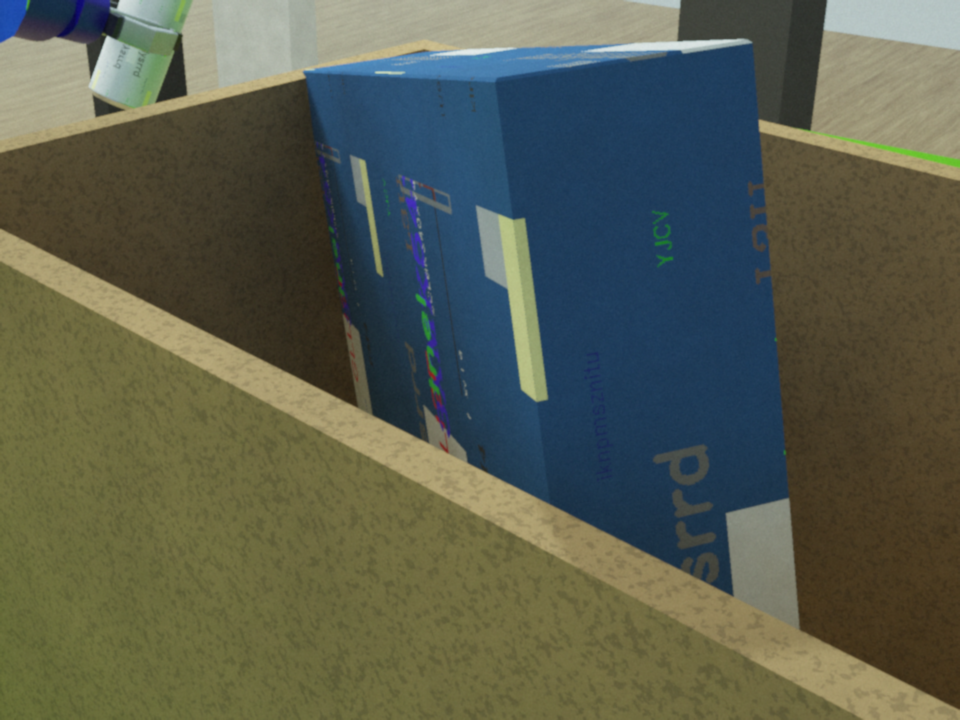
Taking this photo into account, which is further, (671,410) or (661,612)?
(671,410)

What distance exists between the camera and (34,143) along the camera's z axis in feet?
1.468

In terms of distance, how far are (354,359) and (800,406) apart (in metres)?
0.184

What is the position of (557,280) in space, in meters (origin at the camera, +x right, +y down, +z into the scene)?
(0.016, -0.017, 0.272)

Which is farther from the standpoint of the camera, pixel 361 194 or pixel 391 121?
pixel 361 194

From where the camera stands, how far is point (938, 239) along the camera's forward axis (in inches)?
17.10

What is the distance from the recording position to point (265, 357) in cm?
55.9

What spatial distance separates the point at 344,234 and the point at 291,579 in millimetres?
225

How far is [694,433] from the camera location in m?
0.288

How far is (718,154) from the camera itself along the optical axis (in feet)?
0.905

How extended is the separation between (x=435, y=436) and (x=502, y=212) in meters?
0.140

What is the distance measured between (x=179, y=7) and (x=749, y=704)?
0.951 meters

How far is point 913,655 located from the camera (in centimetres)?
49.8

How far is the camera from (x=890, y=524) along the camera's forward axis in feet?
1.591

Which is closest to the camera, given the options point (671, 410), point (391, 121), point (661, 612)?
point (661, 612)

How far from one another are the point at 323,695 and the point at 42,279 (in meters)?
0.132

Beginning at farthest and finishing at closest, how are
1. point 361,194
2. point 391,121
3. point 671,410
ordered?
point 361,194, point 391,121, point 671,410

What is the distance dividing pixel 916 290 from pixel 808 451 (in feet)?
0.272

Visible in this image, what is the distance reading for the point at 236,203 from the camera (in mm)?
520

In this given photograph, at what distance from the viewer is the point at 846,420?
1.585 feet

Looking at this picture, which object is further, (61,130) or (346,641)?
(61,130)

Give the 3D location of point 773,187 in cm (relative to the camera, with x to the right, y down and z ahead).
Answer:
(10.6, -6.2, 47.1)

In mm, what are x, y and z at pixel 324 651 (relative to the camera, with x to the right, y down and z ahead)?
(-36, 68, 306)
